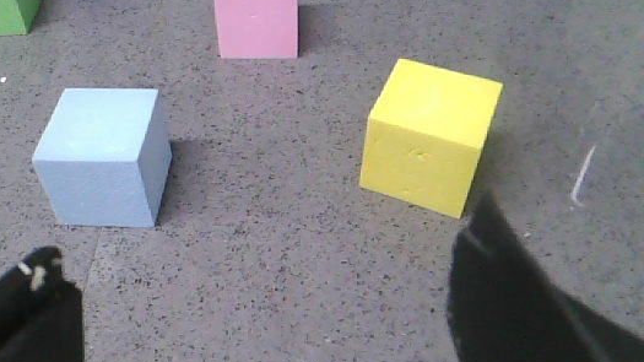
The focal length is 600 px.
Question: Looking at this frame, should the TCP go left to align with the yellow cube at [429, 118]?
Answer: nope

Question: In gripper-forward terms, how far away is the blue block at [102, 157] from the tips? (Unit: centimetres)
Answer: 20.0 centimetres

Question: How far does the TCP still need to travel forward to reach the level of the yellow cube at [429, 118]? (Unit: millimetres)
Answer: 215 millimetres

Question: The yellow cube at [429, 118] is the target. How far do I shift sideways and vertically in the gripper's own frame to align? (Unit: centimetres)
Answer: right by 9.6 centimetres, down by 4.5 centimetres

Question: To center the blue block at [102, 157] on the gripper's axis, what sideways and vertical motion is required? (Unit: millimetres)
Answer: left by 83 millimetres, down by 63 millimetres

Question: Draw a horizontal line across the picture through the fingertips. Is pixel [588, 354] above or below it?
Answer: below

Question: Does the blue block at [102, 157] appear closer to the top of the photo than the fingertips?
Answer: yep

